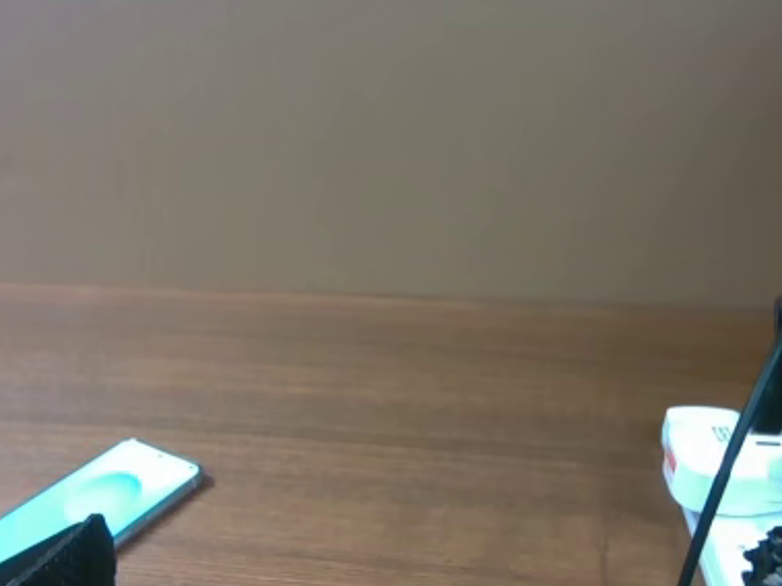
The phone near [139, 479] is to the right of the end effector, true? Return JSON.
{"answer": false}
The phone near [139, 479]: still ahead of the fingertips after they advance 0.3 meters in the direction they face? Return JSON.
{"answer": false}
